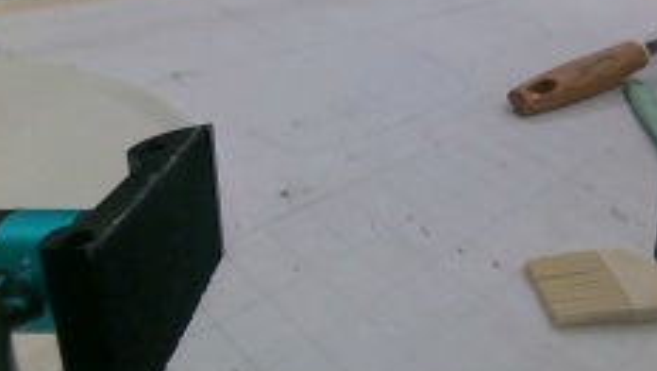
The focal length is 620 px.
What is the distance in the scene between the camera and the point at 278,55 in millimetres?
368

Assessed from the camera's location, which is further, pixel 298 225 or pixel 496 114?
pixel 496 114

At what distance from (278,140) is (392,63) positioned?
116 millimetres

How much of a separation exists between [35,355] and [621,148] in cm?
27.8

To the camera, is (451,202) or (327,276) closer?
(327,276)

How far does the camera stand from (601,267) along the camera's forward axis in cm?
22.3

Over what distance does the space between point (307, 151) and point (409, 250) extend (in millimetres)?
76

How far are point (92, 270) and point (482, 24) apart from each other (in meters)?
0.429

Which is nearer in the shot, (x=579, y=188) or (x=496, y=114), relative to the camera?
(x=579, y=188)

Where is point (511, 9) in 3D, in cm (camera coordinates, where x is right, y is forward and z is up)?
(14.9, 48.2, 14.3)

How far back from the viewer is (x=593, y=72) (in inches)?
13.77

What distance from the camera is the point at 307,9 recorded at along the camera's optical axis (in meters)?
0.435

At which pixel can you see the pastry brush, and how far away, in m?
(601,287), 0.216 m

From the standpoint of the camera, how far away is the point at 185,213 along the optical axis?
9.0 centimetres

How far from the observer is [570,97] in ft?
1.124

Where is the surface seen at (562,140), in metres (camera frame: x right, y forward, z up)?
(0.124, 0.315, 0.024)

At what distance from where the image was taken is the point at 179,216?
0.088 m

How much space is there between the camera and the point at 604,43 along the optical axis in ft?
1.451
